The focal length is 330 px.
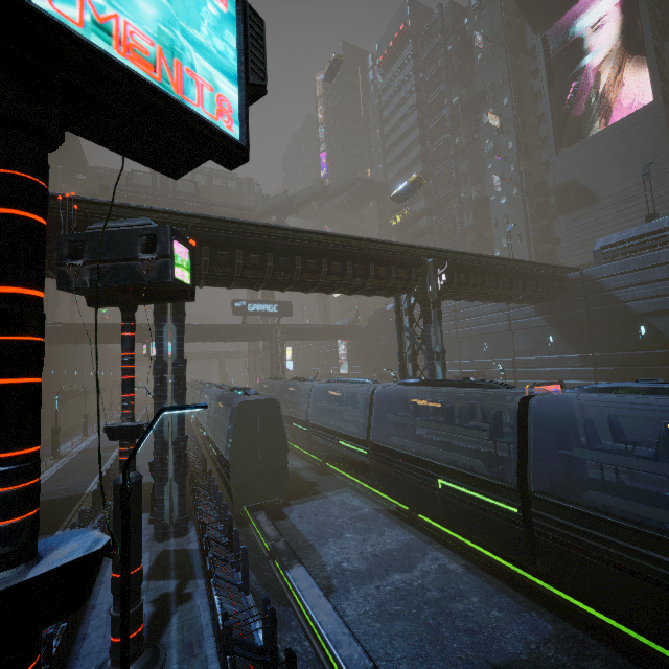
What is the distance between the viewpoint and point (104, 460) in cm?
2511

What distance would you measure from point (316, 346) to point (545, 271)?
47314mm

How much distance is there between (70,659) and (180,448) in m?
6.12

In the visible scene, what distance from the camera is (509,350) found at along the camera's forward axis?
29344 millimetres

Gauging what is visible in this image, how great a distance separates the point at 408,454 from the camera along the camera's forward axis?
46.5 feet

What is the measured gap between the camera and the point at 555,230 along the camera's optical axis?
39.2 m

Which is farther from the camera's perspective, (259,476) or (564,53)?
(564,53)

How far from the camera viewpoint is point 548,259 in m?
40.0

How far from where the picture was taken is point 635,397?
69.9 ft

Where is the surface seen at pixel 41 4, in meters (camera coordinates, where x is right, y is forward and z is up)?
(-1.50, 1.71, 1.68)

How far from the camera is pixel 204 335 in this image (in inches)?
1629

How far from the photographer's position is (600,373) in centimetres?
2298

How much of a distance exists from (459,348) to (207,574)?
30363 millimetres

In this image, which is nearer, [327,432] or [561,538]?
[561,538]

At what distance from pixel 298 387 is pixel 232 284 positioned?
17625 mm

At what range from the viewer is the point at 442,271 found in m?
19.8

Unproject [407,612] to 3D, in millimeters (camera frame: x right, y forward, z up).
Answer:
(2092, 9633, -7992)

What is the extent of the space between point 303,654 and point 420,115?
65.0m

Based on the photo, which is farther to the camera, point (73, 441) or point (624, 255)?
point (73, 441)

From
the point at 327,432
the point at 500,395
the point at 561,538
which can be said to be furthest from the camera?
the point at 500,395

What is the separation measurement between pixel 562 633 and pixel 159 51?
13461 millimetres

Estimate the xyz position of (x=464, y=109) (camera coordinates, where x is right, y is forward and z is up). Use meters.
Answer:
(19.44, 49.97, 33.65)

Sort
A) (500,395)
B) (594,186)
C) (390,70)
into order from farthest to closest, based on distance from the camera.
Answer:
(390,70)
(594,186)
(500,395)
